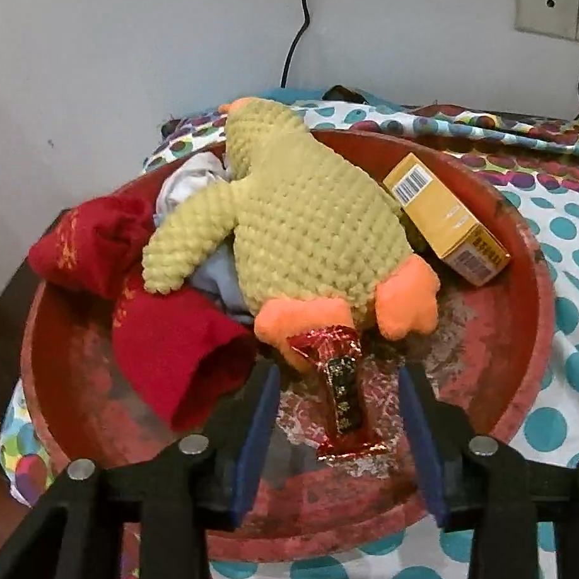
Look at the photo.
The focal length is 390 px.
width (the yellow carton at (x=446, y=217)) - 3.1 cm
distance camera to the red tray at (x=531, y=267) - 20.3 cm
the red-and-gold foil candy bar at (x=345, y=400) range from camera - 16.0 cm
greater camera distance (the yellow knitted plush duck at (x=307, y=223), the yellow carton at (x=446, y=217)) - the yellow carton
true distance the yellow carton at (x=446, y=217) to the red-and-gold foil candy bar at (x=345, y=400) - 12.0 cm
